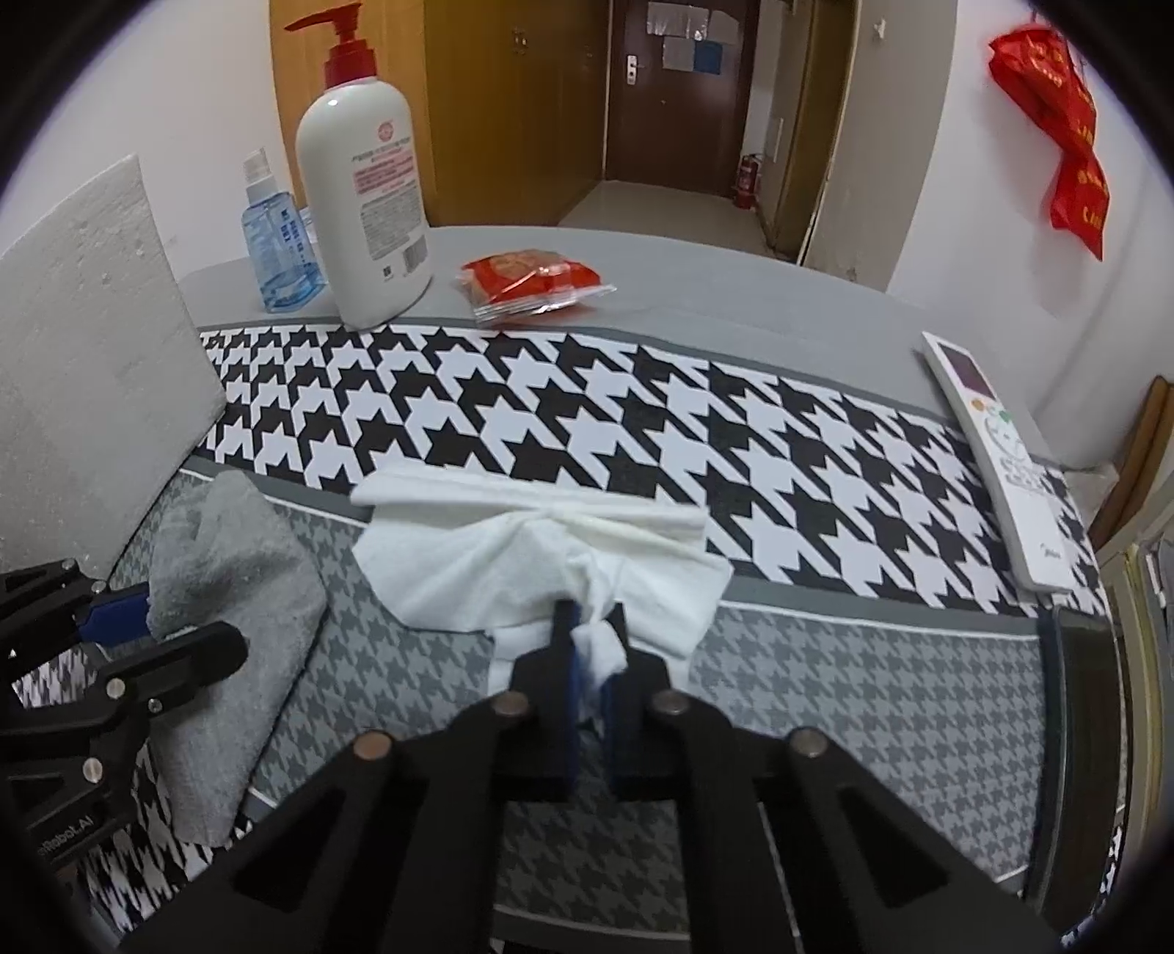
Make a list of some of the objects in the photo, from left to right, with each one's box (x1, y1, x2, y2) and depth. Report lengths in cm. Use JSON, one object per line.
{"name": "blue spray bottle", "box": [242, 149, 325, 313], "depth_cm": 23.9}
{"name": "white pump bottle", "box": [286, 3, 432, 329], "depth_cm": 14.9}
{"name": "red snack package", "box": [460, 250, 614, 322], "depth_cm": 20.9}
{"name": "red fire extinguisher", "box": [734, 155, 760, 209], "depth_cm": 246.6}

